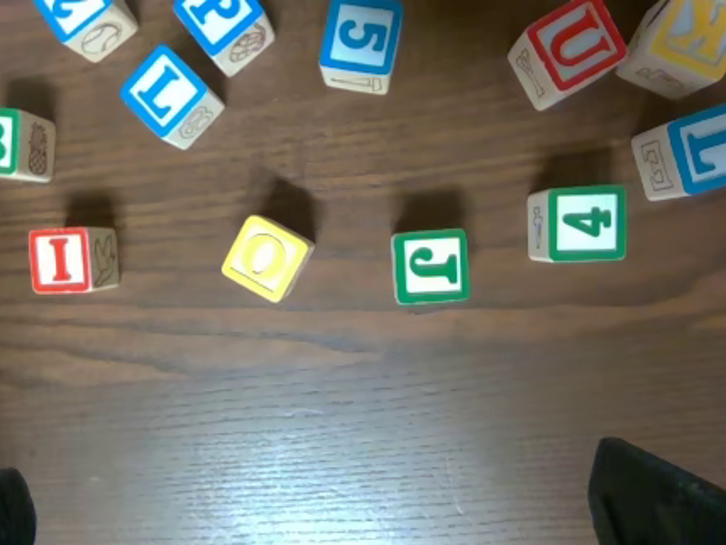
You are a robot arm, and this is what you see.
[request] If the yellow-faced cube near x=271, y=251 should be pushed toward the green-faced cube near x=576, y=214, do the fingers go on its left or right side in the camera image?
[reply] left
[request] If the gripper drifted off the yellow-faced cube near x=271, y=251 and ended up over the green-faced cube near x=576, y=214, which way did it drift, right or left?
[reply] right
